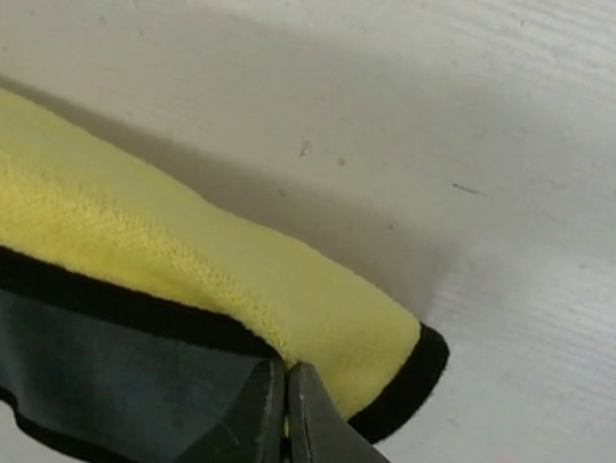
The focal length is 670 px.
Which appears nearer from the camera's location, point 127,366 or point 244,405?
point 244,405

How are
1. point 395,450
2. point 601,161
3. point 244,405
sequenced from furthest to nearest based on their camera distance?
1. point 395,450
2. point 601,161
3. point 244,405

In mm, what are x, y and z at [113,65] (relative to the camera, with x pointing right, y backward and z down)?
(-80, -279, -67)

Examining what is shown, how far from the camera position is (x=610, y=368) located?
0.26 m

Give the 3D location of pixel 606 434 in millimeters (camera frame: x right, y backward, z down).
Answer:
(119, -263, 81)

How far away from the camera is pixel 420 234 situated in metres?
0.26

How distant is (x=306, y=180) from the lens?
0.27 m

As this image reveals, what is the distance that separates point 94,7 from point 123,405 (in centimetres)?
17.5

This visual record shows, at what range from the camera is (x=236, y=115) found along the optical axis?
272mm

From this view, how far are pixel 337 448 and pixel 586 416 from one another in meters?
0.21

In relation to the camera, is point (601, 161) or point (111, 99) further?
point (111, 99)

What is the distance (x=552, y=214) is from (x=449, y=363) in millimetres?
71

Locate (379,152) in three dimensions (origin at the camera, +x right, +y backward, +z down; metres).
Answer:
(0.027, -0.261, -0.029)

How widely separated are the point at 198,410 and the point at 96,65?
15.4cm

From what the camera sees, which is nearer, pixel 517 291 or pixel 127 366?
pixel 517 291

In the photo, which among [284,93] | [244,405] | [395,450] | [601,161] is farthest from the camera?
[395,450]

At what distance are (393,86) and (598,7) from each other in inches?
2.84

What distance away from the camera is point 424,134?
25.6 centimetres

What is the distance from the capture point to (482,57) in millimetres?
245

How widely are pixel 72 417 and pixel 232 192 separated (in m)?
0.14

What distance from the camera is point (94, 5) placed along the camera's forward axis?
0.28 metres

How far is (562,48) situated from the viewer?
9.39 inches

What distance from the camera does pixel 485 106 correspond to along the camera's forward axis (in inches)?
9.78
